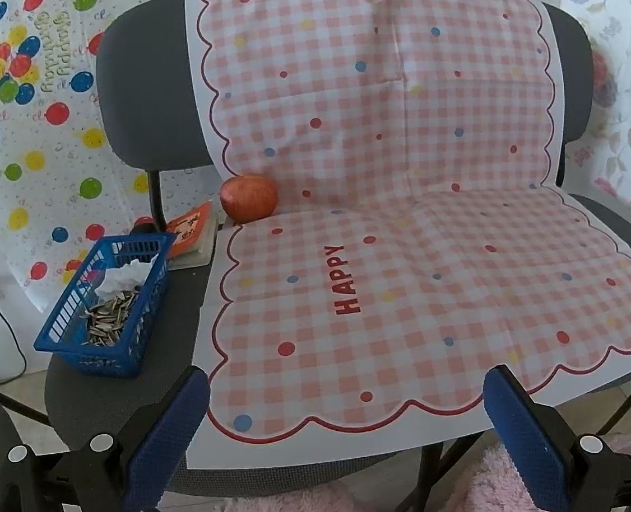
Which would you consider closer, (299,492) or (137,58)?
(299,492)

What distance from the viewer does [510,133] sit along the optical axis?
479 millimetres

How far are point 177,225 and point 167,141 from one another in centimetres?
12.3

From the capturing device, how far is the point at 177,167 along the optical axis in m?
0.48

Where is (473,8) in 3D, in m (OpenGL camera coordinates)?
(0.230, 0.387, -0.388)

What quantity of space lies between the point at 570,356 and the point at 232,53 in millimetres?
528

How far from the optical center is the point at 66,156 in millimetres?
503

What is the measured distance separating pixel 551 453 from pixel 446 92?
49.6 centimetres

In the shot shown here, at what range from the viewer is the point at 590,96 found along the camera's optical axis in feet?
1.41

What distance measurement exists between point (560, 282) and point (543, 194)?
0.818 ft

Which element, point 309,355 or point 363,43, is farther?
point 363,43

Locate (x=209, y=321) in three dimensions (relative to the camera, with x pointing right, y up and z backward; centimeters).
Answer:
(-10.7, -6.4, -33.2)

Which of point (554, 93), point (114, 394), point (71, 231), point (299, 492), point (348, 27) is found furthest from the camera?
point (71, 231)

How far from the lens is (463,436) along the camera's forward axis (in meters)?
0.22

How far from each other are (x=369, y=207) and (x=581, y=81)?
0.47m

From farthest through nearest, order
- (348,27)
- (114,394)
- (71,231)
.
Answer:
1. (71,231)
2. (348,27)
3. (114,394)

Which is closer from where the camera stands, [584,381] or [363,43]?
[584,381]

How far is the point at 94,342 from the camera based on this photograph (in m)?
0.28

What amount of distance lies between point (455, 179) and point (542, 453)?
1.733 ft

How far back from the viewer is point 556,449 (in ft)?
0.18

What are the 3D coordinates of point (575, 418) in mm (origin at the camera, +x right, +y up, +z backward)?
(616, -385, -582)

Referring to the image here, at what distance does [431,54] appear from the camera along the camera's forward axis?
1.348 feet

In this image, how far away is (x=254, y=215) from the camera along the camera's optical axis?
0.47 m
